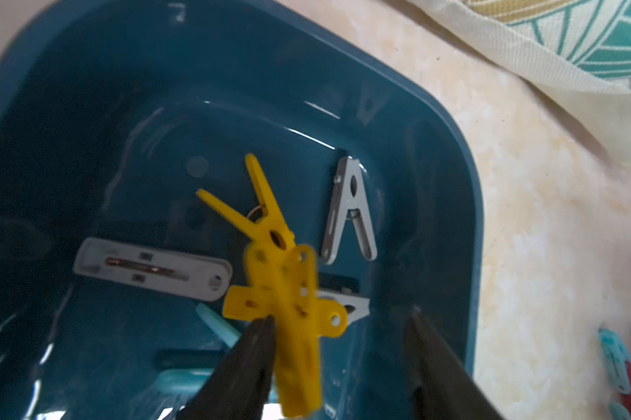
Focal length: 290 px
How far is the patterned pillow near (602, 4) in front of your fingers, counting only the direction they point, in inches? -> About 3.2 inches.
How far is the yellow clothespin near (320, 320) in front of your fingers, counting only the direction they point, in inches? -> About 0.8 inches.
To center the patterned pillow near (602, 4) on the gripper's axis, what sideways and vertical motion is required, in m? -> The gripper should go 0.117 meters to the right and 0.092 meters up.
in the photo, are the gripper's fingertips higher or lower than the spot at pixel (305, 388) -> In the photo, the gripper's fingertips appear higher than the spot at pixel (305, 388).
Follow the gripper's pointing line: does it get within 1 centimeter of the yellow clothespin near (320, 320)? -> No
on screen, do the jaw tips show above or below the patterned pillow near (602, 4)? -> In the picture, the jaw tips are below the patterned pillow near (602, 4).
